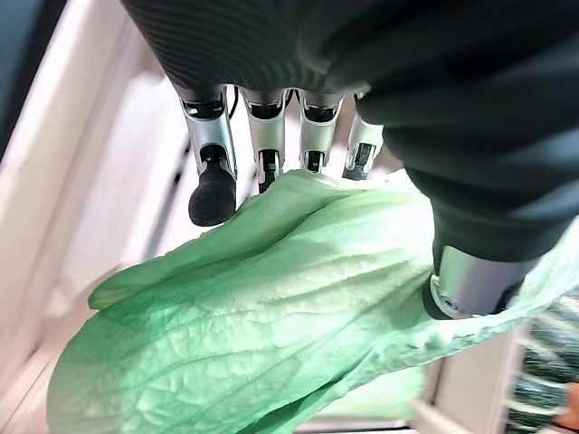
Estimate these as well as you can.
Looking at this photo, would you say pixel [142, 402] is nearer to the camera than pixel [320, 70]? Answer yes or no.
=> no
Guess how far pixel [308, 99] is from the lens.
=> approximately 127 mm
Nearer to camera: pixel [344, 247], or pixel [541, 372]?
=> pixel [344, 247]
